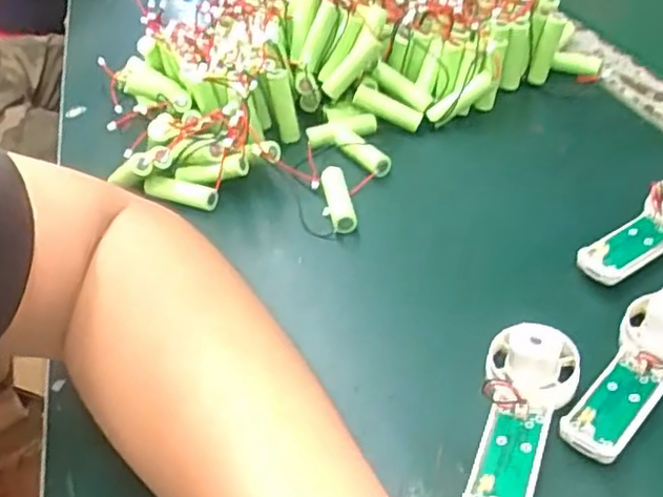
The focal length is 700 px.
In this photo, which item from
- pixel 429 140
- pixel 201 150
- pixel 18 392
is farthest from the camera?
pixel 18 392

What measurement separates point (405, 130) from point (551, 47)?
144 millimetres

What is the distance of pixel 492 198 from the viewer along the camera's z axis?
17.90 inches

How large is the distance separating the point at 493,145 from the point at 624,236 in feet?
0.476

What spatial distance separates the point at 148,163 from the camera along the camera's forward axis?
1.408 feet

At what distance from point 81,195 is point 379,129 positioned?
0.238 metres

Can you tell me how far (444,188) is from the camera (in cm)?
45.3

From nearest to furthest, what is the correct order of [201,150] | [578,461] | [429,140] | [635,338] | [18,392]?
[578,461]
[635,338]
[201,150]
[429,140]
[18,392]

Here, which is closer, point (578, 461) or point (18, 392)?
point (578, 461)

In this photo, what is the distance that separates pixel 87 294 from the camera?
0.270m

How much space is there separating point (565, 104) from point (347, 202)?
209 millimetres

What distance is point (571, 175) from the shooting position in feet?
1.500

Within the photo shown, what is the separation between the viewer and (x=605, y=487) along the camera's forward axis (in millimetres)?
272

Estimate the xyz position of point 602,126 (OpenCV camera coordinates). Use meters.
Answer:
(0.191, -0.086, 0.483)

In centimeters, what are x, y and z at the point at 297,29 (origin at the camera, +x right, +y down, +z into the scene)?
(-2.5, -16.2, 51.7)

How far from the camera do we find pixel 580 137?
484 millimetres

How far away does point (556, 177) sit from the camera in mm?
458

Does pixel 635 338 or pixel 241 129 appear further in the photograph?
pixel 241 129

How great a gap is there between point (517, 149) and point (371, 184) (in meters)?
0.114

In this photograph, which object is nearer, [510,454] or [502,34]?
[510,454]

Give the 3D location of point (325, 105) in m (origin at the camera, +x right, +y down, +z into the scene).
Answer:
(-0.004, -0.101, 0.492)

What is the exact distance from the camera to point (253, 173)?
1.450 feet

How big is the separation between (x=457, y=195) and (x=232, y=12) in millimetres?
228
